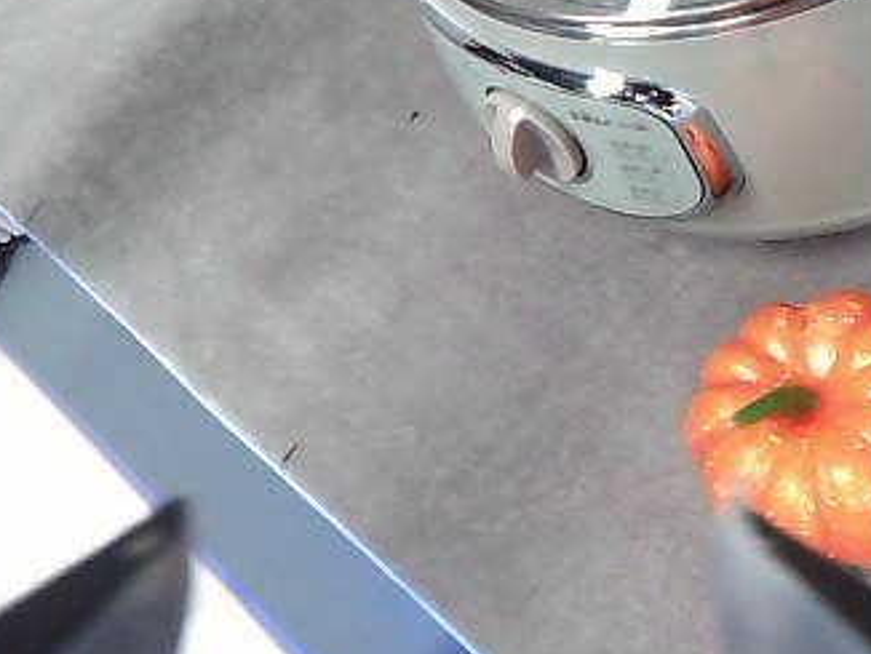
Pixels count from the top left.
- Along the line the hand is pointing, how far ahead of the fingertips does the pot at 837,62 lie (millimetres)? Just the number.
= 202
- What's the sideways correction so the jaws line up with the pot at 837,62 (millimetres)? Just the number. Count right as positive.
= 101
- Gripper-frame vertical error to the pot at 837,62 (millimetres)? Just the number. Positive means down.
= -15
